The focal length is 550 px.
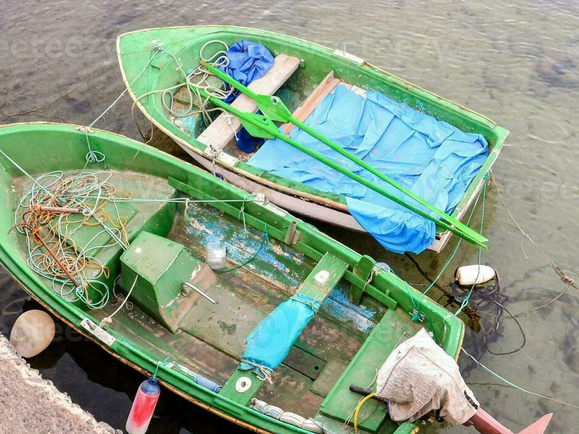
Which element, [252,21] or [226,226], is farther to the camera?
[252,21]

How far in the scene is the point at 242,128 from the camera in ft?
33.8

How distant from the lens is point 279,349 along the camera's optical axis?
7247 millimetres

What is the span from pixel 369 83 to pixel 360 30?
4198mm

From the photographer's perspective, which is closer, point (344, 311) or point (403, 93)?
point (344, 311)

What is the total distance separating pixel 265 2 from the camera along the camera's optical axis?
48.1ft

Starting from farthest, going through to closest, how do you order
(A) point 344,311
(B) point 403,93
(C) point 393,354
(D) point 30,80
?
1. (D) point 30,80
2. (B) point 403,93
3. (A) point 344,311
4. (C) point 393,354

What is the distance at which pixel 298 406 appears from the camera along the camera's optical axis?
7.68 metres

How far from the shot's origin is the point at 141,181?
9.41 metres

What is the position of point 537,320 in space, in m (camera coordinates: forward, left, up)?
(9.12, -4.18, -1.74)

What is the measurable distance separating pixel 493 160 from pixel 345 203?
2.56 metres

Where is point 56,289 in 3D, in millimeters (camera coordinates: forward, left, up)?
(8248, 3456, -1079)

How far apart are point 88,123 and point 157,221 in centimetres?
471

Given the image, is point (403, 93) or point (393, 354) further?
point (403, 93)

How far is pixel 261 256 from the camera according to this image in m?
8.92

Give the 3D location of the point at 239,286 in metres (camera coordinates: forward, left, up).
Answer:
(8.91, 0.80, -1.12)

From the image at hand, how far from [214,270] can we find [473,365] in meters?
4.44

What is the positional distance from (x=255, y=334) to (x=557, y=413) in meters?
4.76

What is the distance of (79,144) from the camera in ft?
30.7

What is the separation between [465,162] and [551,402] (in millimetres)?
3989

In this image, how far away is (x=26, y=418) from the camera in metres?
5.88

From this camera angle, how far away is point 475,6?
14.0 m

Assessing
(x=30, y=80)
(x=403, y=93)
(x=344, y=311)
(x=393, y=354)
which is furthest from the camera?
(x=30, y=80)
